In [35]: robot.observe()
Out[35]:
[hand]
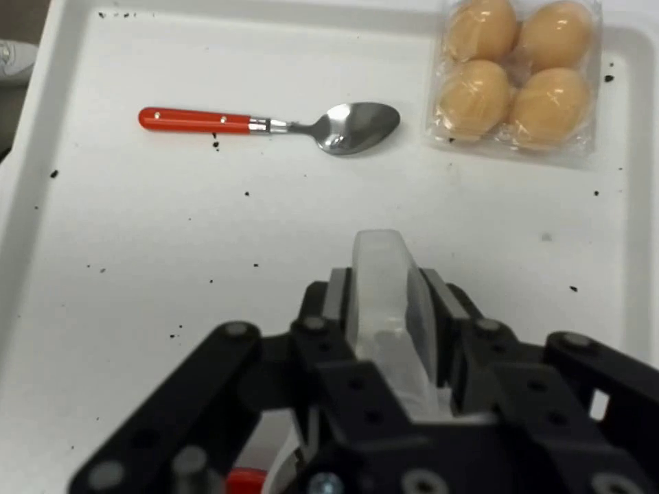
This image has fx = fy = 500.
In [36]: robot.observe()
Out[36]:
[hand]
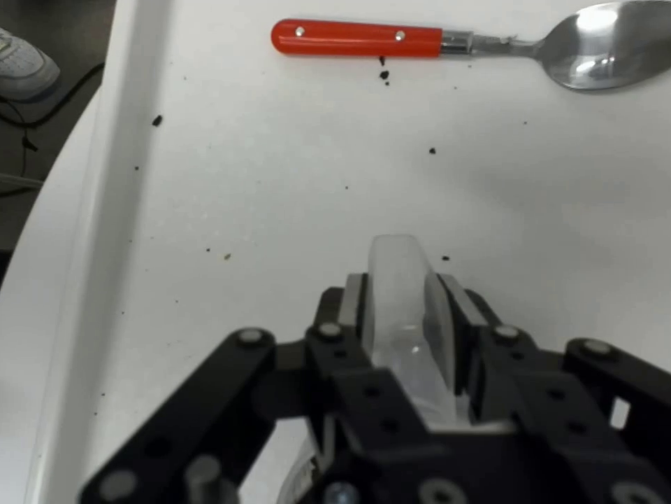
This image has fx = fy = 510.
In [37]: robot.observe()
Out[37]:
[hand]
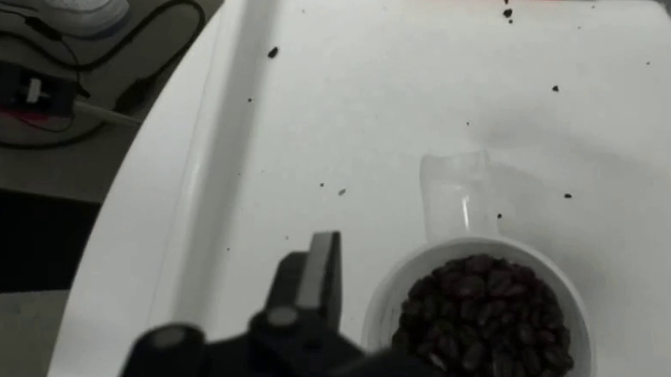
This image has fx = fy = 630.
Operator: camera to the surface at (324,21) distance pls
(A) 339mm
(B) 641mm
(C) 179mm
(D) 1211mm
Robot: (A) 339mm
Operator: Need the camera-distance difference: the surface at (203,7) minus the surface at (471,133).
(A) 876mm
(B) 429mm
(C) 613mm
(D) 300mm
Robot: (A) 876mm
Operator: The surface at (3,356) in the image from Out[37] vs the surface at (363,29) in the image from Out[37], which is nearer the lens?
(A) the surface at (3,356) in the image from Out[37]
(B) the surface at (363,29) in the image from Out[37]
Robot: (B) the surface at (363,29) in the image from Out[37]
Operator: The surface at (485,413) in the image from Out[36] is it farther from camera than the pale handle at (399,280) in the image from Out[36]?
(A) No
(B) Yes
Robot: (A) No
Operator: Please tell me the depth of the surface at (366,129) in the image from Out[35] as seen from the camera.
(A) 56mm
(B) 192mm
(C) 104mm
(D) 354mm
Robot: (D) 354mm
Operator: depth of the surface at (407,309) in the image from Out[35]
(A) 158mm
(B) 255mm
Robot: (A) 158mm
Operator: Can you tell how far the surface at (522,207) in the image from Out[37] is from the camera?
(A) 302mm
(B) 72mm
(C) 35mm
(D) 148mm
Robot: (A) 302mm
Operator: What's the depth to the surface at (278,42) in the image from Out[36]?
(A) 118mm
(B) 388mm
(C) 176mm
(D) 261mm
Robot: (D) 261mm
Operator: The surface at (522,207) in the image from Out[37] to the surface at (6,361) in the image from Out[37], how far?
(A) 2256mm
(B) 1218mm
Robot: (B) 1218mm
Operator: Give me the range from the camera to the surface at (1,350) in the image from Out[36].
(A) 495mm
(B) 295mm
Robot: (B) 295mm
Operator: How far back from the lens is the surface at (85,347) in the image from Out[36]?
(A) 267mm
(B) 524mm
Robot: (A) 267mm
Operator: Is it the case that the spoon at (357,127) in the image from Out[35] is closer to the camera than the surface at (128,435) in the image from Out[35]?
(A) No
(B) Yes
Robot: (A) No
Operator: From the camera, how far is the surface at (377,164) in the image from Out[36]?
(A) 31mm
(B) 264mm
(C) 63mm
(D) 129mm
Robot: (B) 264mm
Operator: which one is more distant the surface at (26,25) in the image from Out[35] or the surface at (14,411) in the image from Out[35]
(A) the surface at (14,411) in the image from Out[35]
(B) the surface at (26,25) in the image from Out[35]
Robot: (B) the surface at (26,25) in the image from Out[35]
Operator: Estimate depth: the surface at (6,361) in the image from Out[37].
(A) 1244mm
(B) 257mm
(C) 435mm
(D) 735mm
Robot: (A) 1244mm
